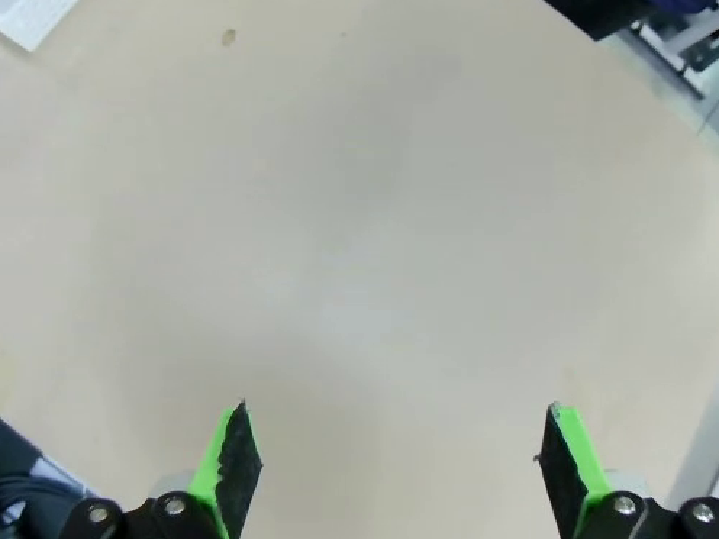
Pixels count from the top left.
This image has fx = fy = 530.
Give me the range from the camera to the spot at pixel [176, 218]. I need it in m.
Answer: Measured from the camera, the spot at pixel [176, 218] is 0.375 m away.
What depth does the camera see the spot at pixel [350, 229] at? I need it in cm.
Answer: From the lens, the spot at pixel [350, 229] is about 40.2 cm away.
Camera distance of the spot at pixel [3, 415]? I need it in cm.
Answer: The depth of the spot at pixel [3, 415] is 32.9 cm.
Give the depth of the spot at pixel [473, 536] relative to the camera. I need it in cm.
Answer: The spot at pixel [473, 536] is at a depth of 39.5 cm.
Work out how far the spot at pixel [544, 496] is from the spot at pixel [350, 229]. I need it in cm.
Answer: Taking depth into account, the spot at pixel [544, 496] and the spot at pixel [350, 229] are 28.4 cm apart.
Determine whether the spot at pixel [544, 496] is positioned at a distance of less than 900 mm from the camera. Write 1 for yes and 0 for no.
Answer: 1
